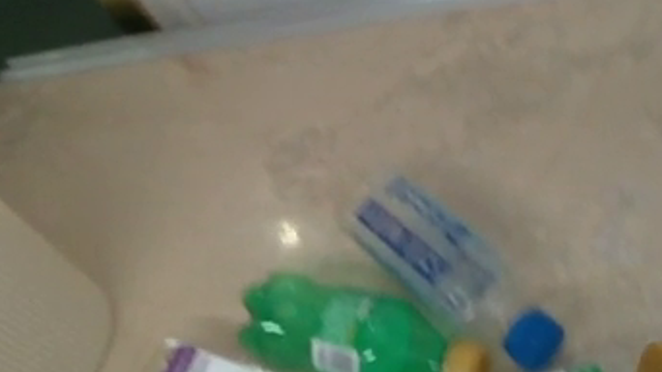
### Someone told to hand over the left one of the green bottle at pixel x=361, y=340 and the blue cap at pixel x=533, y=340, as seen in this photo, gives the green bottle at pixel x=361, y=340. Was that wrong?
no

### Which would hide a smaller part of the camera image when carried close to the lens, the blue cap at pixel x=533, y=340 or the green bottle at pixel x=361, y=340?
the blue cap

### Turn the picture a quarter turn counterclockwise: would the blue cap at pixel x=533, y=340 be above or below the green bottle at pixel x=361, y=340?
above

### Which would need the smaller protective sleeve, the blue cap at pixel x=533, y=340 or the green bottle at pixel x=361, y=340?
the blue cap

